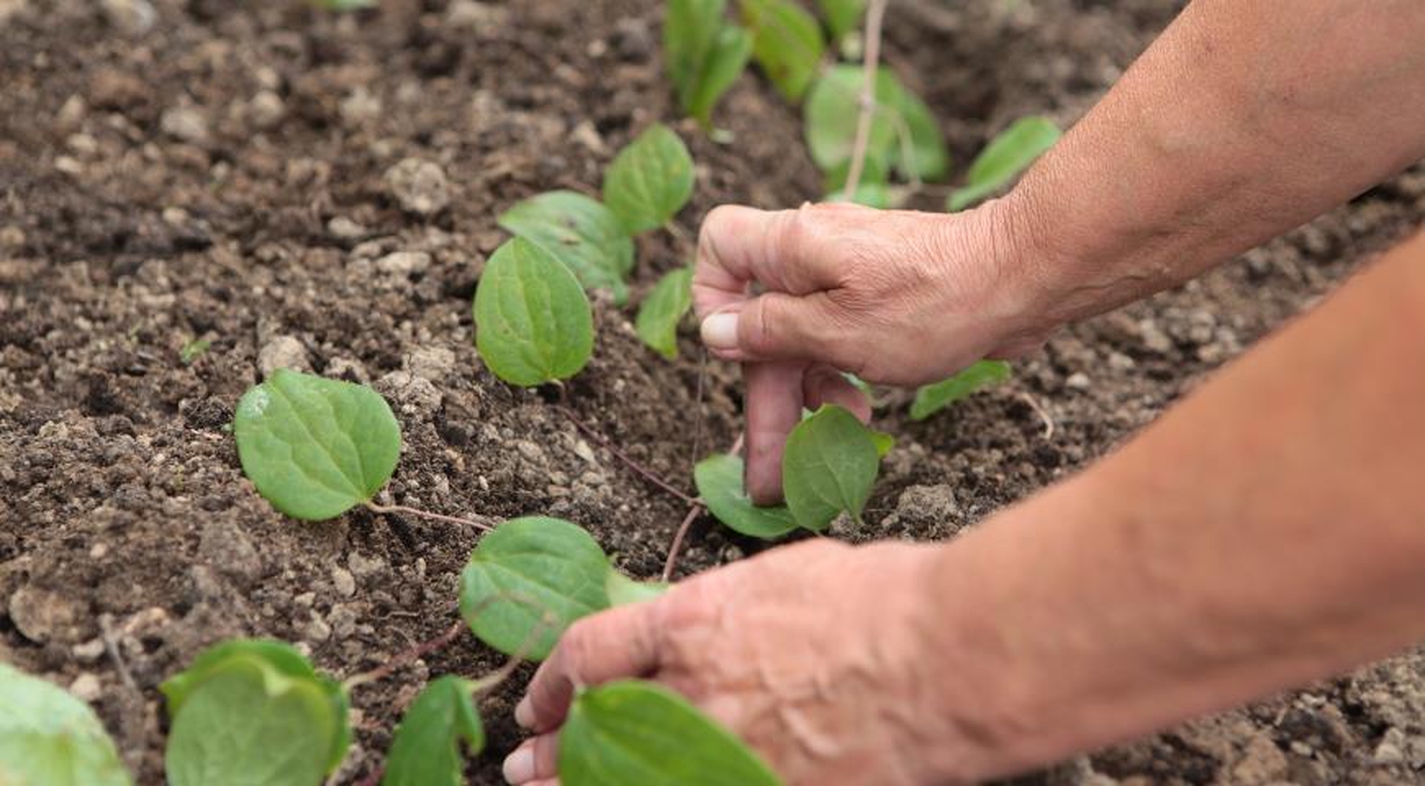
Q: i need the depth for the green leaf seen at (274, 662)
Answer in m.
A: The distance from the camera to the green leaf seen at (274, 662) is 0.644 m.
